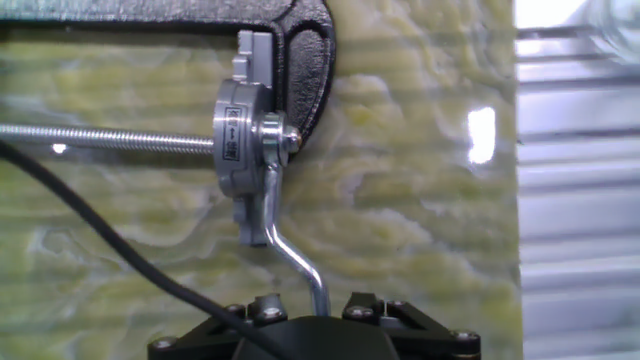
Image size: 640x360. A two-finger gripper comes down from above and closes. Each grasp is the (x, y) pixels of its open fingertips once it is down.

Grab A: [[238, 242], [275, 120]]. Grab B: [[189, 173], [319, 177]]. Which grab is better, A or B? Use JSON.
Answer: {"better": "B", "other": "slips"}

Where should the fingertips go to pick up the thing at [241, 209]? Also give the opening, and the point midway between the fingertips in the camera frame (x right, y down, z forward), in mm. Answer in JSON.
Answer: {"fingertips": [[209, 194], [304, 176]], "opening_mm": 63, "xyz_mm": [-43, 6, 294]}

